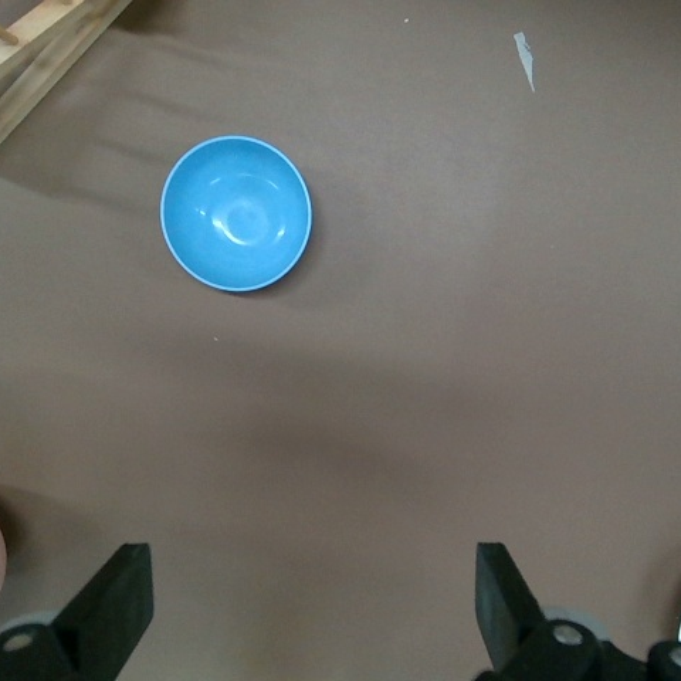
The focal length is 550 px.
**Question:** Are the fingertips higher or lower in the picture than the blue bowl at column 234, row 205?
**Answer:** lower

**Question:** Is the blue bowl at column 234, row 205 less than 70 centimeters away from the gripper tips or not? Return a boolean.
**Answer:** true

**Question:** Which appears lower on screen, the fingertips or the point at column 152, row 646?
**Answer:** the point at column 152, row 646

